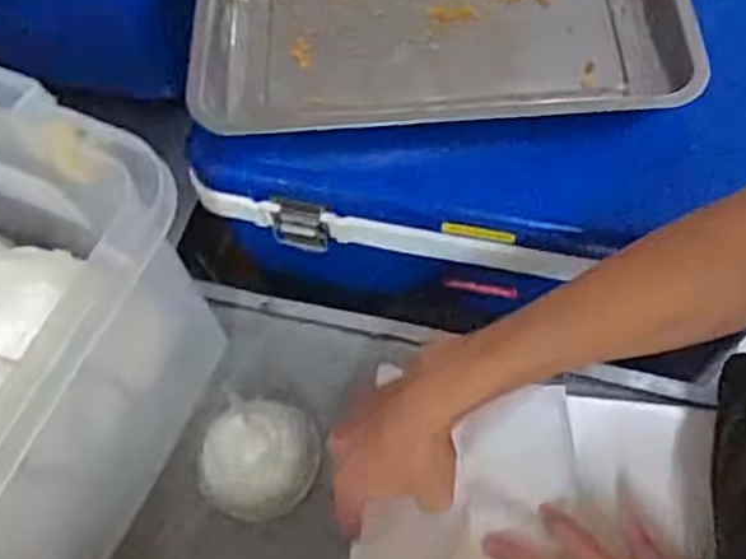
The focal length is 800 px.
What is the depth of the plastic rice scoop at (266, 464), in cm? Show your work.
Endpoints: (259, 396), (259, 522)
Physical size ≈ 9.6 cm
Apparent size = 522 − 396 = 126 px
Depth = focal length × physical size ÷ apparent size = 800 × 9.6 ÷ 126 = 61.0 cm
